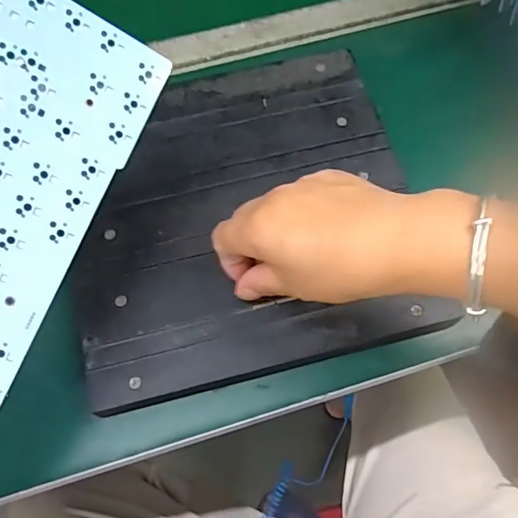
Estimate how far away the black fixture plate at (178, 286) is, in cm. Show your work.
Opposite edges: (90, 410), (463, 312)
Actual size ≈ 28.0 cm
Size in the image = √((463 - 90)² + (410 - 312)²) = 386 px
Focal length ≈ 500 px
Distance = focal length × actual size / size in the image = 500 × 28.0 / 386 = 36.3 cm
